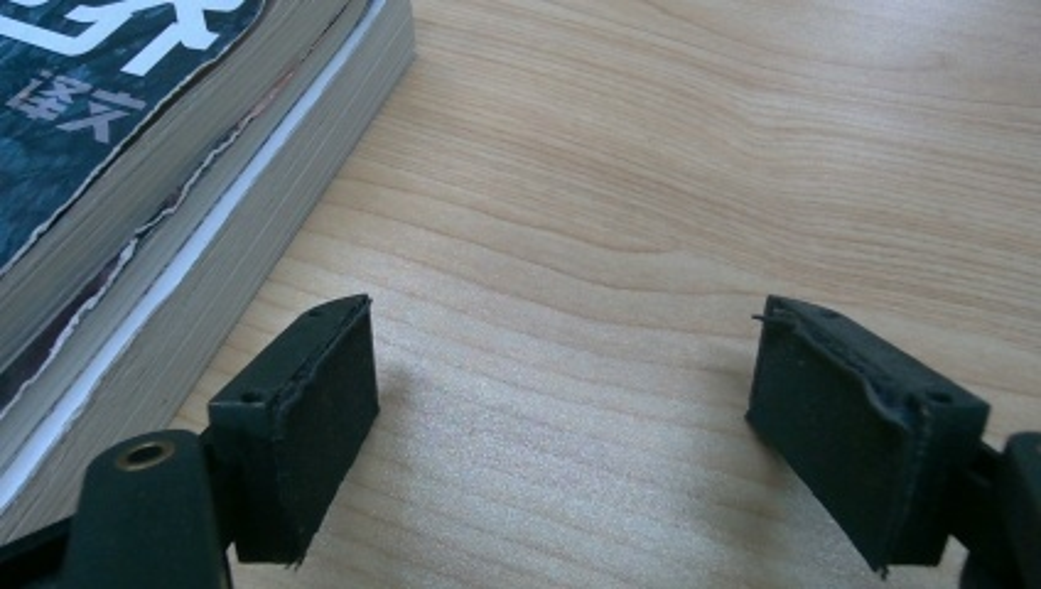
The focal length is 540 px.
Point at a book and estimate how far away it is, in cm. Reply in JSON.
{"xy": [123, 371], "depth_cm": 8.8}
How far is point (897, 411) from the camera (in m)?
0.061
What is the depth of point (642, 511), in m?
0.094
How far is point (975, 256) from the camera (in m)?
0.120
